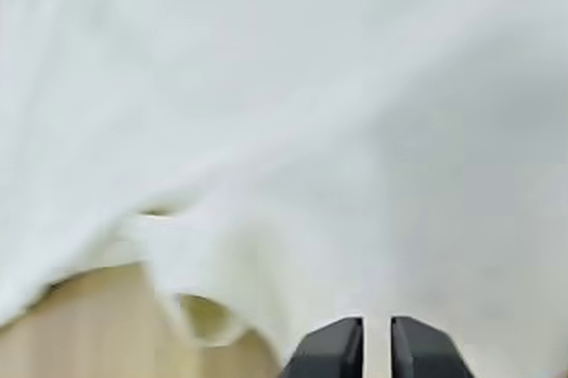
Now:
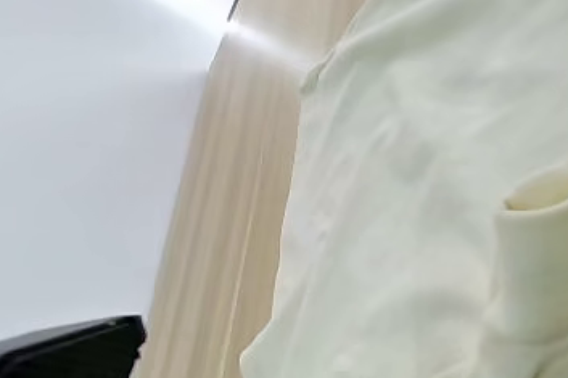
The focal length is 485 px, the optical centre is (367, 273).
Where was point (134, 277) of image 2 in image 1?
out of view
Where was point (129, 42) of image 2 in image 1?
out of view
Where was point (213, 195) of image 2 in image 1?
out of view
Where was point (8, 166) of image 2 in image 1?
out of view
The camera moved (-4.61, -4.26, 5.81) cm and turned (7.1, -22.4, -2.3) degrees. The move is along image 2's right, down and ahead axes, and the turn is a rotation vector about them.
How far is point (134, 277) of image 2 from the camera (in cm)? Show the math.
Same point in image 1: out of view, so can't triangulate
Depth ≈ 72.1 cm
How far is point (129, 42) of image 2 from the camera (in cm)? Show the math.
Same point in image 1: out of view, so can't triangulate
Depth ≈ 80.1 cm
